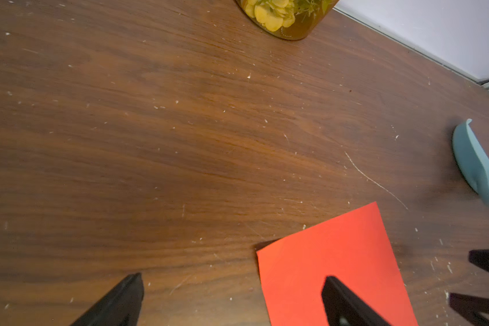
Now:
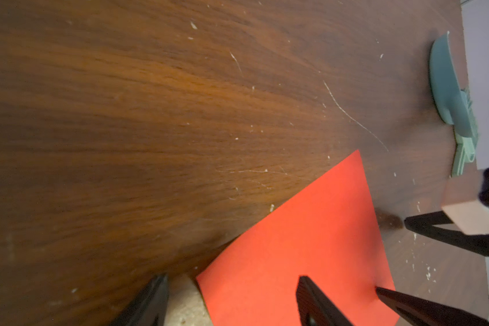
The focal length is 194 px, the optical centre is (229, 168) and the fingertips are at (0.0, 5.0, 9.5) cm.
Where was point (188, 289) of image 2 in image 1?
[249, 259]
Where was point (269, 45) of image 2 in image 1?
[307, 130]
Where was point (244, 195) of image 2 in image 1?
[286, 214]
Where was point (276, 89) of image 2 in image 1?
[310, 154]
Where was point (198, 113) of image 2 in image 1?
[264, 163]
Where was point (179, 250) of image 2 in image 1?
[247, 235]
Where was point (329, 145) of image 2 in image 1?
[349, 194]
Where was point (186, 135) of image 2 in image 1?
[257, 174]
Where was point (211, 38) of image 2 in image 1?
[274, 126]
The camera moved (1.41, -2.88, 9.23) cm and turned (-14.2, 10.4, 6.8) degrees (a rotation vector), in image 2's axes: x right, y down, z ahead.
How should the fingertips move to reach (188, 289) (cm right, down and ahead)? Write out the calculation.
In image 1: (249, 259)
Lens distortion: small
Corrected for the turn = (249, 259) rotated by (14.2, -10.4, -6.8) degrees = (220, 204)
Parallax in y = 204 - 289 = -85 px
Pixels from centre = 204 - 168 = 36 px
Depth = (focal length · move down - pixels from centre · move ahead) / parallax = (194 · (-2.88) - 36 · 9.23) / (-85) = (-558.72 - 332.28) / (-85) = -891 / (-85) = 10.5 cm
Right of the camera ≈ -2.2 cm
Down from the camera ≈ 6.1 cm
Offset = (right, down, depth) - fingertips = (-2.2, 6.1, 10.5) - (0.0, 5.0, 9.5) = (-2.2, 1.1, 1.0) cm
If I closed now, would that point be between the fingertips? maybe
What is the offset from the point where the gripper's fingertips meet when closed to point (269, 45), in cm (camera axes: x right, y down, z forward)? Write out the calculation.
In image 1: (307, 130)
Lens distortion: small, but non-square pixels can throw off triangulation
Depth ≈ 14.1 cm
Right of the camera ≈ 2.9 cm
Down from the camera ≈ -8.4 cm
Offset = (right, down, depth) - fingertips = (2.9, -8.4, 14.1) - (0.0, 5.0, 9.5) = (2.9, -13.4, 4.6) cm
If I closed now, would that point be between the fingertips? no
